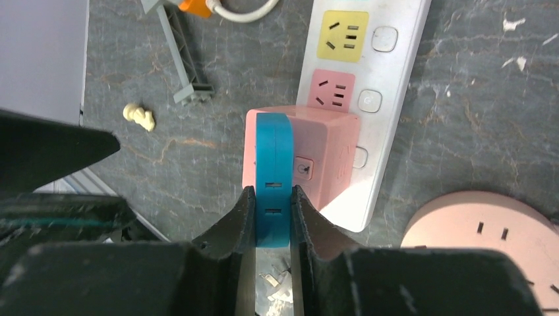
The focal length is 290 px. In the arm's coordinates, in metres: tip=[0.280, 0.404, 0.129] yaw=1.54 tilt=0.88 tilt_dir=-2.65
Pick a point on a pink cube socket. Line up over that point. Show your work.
Pink cube socket: at (316, 155)
Going straight down, the gripper lands at: (297, 181)
Error right in the picture ≈ 0.012 m
Error up in the picture ≈ 0.016 m
Picture right, in the arm's axes = (cos(yaw), sin(yaw)) = (cos(1.54), sin(1.54)) = (0.031, 1.000)
Picture up, in the arm's axes = (-sin(yaw), cos(yaw)) = (-1.000, 0.031)
Move = error right × picture right + error up × picture up = 0.012 × (0.031, 1.000) + 0.016 × (-1.000, 0.031) = (-0.016, 0.012) m
Target = tip + move = (0.280, 0.404) + (-0.016, 0.012) = (0.264, 0.416) m
Length of the move = √((-0.016)² + 0.012²) = 0.02000 m
Lined up before moving (within 0.02 m)? 0.02000 ≥ 0.02, so no
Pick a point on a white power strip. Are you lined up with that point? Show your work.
White power strip: at (389, 85)
Going straight down, the gripper lands at: (297, 181)
Error right in the picture ≈ 0.038 m
Error up in the picture ≈ 0.059 m
Picture right, in the arm's axes = (cos(yaw), sin(yaw)) = (cos(1.54), sin(1.54)) = (0.031, 1.000)
Picture up, in the arm's axes = (-sin(yaw), cos(yaw)) = (-1.000, 0.031)
Move = error right × picture right + error up × picture up = 0.038 × (0.031, 1.000) + 0.059 × (-1.000, 0.031) = (-0.058, 0.040) m
Target = tip + move = (0.280, 0.404) + (-0.058, 0.040) = (0.222, 0.444) m
Length of the move = √((-0.058)² + 0.040²) = 0.070 m
Lined up (within 0.02 m)? 0.070 ≥ 0.02, so no
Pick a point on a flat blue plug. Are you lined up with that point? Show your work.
Flat blue plug: at (273, 178)
Going straight down, the gripper lands at: (297, 181)
Error right in the picture ≈ 0.012 m, ignoring height (the point only appears left of the landing spot because of the viewpoint)
Error up in the picture ≈ 0.012 m
Picture right, in the arm's axes = (cos(yaw), sin(yaw)) = (cos(1.54), sin(1.54)) = (0.031, 1.000)
Picture up, in the arm's axes = (-sin(yaw), cos(yaw)) = (-1.000, 0.031)
Move = error right × picture right + error up × picture up = 0.012 × (0.031, 1.000) + 0.012 × (-1.000, 0.031) = (-0.012, 0.012) m
Target = tip + move = (0.280, 0.404) + (-0.012, 0.012) = (0.268, 0.416) m
Length of the move = √((-0.012)² + 0.012²) = 0.017 m
Lined up (within 0.02 m)? 0.017 < 0.02, so yes
